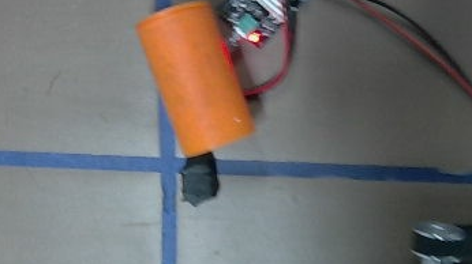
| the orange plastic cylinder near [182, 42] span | 3 in |
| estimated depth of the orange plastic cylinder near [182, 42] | 14 in |
